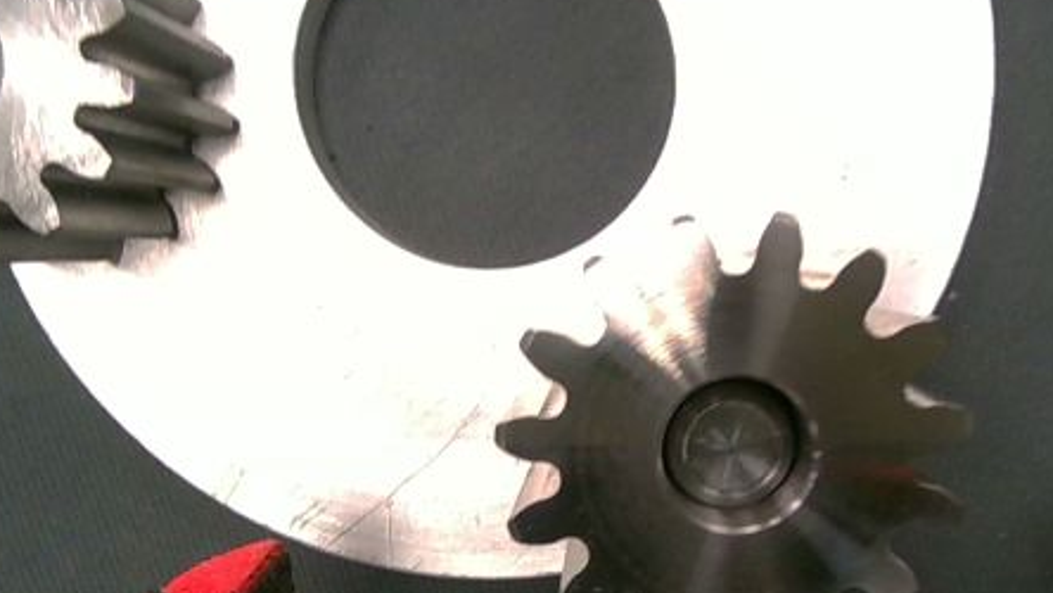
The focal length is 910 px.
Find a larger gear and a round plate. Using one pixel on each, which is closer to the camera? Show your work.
Larger gear: pixel (729, 449), depth ≈ 9.5 cm
Round plate: pixel (318, 373), depth ≈ 12.4 cm
Comparison: 9.5 < 12.4
Answer: larger gear
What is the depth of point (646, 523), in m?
0.094
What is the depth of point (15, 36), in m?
0.093
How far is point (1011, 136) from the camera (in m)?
0.132
